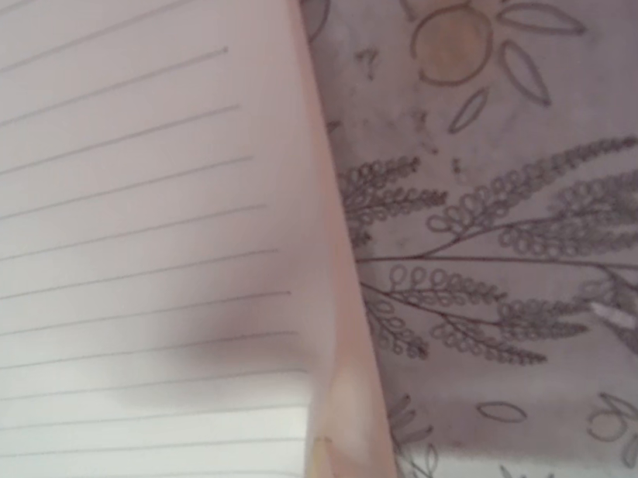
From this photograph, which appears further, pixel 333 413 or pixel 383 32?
pixel 333 413

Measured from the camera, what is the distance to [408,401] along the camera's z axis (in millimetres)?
104

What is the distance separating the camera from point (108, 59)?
0.081 m

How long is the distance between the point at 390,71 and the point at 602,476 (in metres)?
0.079

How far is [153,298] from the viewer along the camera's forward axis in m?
0.099

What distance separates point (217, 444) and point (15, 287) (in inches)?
2.13

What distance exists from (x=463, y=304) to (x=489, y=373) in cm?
1.4

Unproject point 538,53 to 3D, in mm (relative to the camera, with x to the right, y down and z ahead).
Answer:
(29, -23, 80)

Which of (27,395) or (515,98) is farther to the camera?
(27,395)

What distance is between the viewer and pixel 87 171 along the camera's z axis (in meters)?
0.088

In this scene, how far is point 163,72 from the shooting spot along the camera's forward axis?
0.082 metres

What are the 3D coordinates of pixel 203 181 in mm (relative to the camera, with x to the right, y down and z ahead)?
(-21, -9, 89)

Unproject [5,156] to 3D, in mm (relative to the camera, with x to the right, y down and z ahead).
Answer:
(-58, -14, 87)

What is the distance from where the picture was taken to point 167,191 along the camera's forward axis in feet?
0.294

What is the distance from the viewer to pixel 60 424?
11.2 cm

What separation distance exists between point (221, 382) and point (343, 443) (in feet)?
0.090

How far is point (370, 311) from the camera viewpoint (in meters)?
0.098

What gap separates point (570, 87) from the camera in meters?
0.081

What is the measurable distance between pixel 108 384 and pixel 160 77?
0.063 metres
